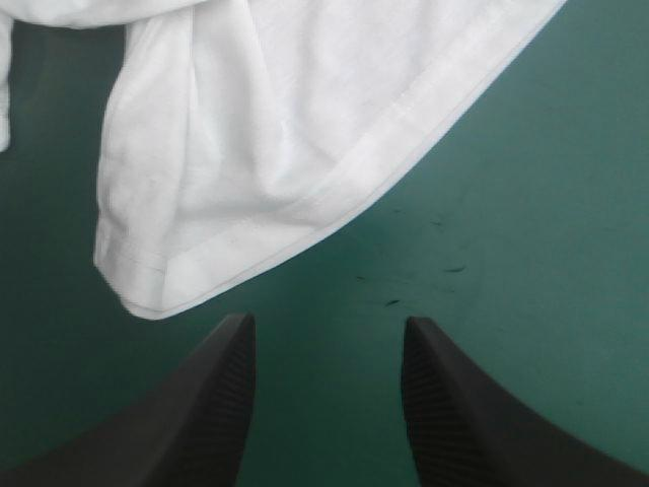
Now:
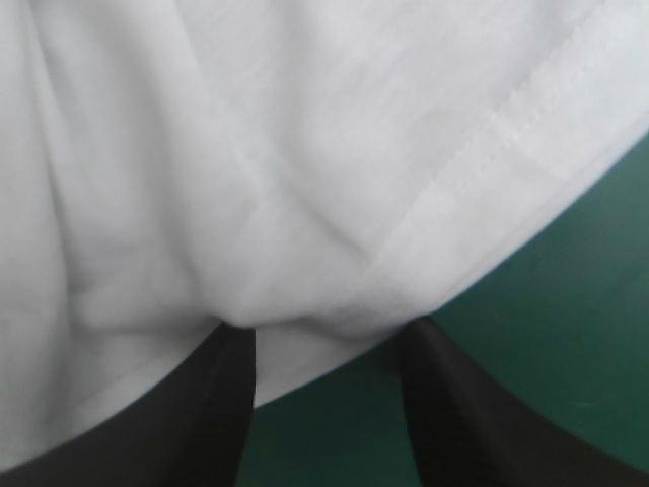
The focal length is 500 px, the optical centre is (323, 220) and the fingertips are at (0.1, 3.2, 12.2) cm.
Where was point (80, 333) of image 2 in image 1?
[179, 213]
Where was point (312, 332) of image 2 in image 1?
[302, 220]
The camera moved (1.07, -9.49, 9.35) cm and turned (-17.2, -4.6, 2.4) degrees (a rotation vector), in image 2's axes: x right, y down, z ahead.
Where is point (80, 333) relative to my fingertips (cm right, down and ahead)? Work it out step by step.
Same point in image 1: (179, 213)
Lens distortion: small
Without the rotation = (179, 213) rotated by (17.2, 4.6, -2.4) degrees = (213, 65)
Parallax in y = 65 − 333 = -268 px
Pixels from centre = 65 − 220 = -155 px
Depth = (focal length × move down − pixels from centre × move ahead) ÷ parallax = (500 × (-9.49) − (-155) × 9.35) ÷ (-268) = (-4745 − (-1449.25)) ÷ (-268) = -3295.75 ÷ (-268) = 12.3 cm
Right of the camera = (x − centre x) × depth ÷ focal length = (80 − 323) × 12.3 ÷ 500 = -6.0 cm
Down from the camera = (y − centre y) × depth ÷ focal length = (333 − 220) × 12.3 ÷ 500 = 2.8 cm
Offset = (right, down, depth) − fingertips = (-6.0, 2.8, 12.3) − (0.1, 3.2, 12.2) = (-6.1, -0.4, 0.1) cm
Between the fingers? no
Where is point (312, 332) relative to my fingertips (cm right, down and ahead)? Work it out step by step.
Same point in image 1: (302, 220)
Lens distortion: small
Without the rotation = (302, 220) rotated by (17.2, 4.6, -2.4) degrees = (339, 65)
Parallax in y = 65 − 332 = -267 px
Pixels from centre = 65 − 220 = -155 px
Depth = (focal length × move down − pixels from centre × move ahead) ÷ parallax = (500 × (-9.49) − (-155) × 9.35) ÷ (-267) = (-4745 − (-1449.25)) ÷ (-267) = -3295.75 ÷ (-267) = 12.3 cm
Right of the camera = (x − centre x) × depth ÷ focal length = (312 − 323) × 12.3 ÷ 500 = -0.3 cm
Down from the camera = (y − centre y) × depth ÷ focal length = (332 − 220) × 12.3 ÷ 500 = 2.8 cm
Offset = (right, down, depth) − fingertips = (-0.3, 2.8, 12.3) − (0.1, 3.2, 12.2) = (-0.4, -0.4, 0.1) cm
Between the fingers? yes
